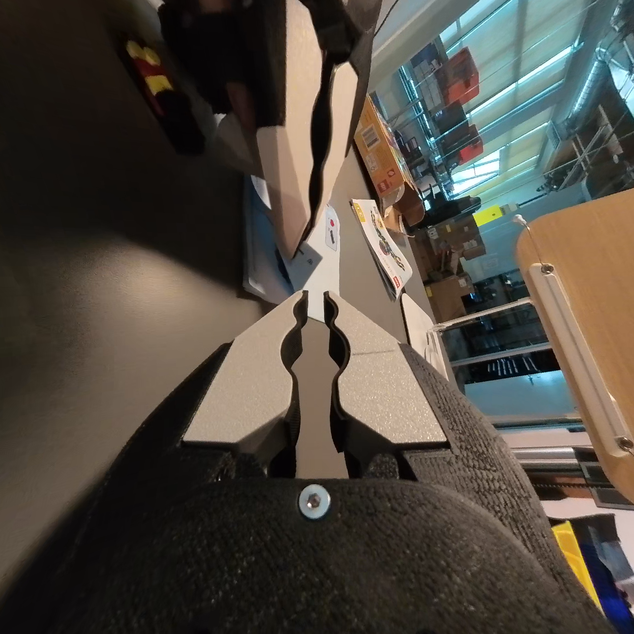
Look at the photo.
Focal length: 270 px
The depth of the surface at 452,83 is 320 centimeters.
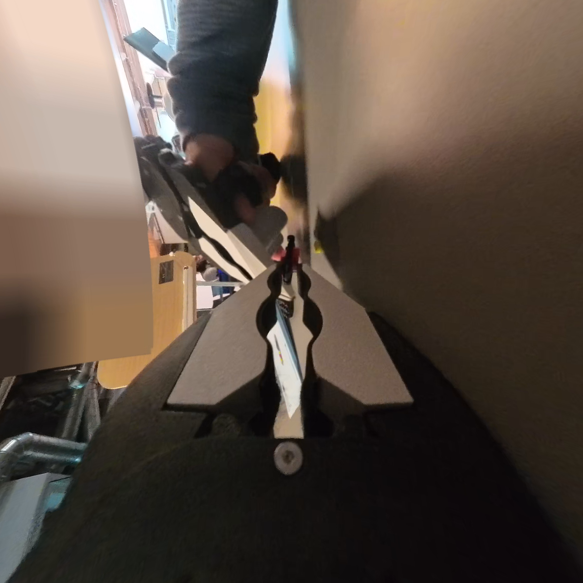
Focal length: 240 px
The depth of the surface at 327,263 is 15 centimeters.
